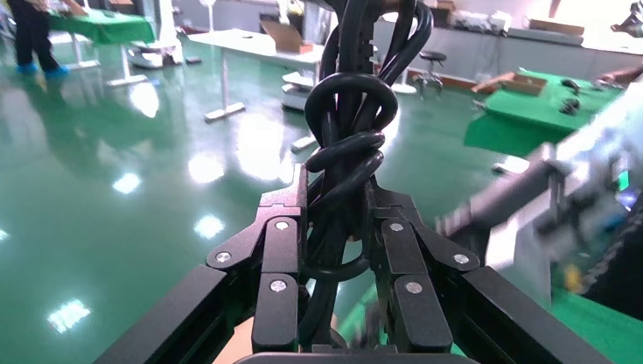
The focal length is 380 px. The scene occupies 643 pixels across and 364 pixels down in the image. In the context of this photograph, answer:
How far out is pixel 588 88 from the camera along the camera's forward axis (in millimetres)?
2133

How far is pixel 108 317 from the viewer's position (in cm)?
151.4

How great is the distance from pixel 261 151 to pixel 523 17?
3525 mm

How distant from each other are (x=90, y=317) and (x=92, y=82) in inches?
132.05

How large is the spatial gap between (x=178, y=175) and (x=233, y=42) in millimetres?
1186

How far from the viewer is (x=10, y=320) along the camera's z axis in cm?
146.3

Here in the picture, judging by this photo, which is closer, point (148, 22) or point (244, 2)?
point (148, 22)

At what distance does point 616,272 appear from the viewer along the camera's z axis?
1.01 meters

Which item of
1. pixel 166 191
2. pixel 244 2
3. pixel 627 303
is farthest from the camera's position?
pixel 244 2

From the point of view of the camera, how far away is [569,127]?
1.58 meters

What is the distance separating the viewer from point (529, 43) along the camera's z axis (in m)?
4.17

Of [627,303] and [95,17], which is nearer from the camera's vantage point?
[627,303]

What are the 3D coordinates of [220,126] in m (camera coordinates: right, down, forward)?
(-0.869, -0.476, 3.222)

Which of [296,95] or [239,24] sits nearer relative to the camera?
[296,95]

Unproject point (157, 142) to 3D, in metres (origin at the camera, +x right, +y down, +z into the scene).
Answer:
(-1.261, -0.307, 2.887)

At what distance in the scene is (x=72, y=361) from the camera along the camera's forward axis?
52.83 inches

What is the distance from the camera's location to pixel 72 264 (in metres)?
1.74

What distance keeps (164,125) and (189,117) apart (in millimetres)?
251

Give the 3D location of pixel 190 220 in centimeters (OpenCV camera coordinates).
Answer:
(-73.0, 21.1, 209.7)

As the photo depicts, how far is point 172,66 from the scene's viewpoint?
15.558 feet

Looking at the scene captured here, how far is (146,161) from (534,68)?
4092 mm

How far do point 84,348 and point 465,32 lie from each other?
15.297ft

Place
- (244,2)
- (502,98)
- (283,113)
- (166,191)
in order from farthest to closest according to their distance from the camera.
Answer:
(244,2) > (283,113) > (166,191) > (502,98)
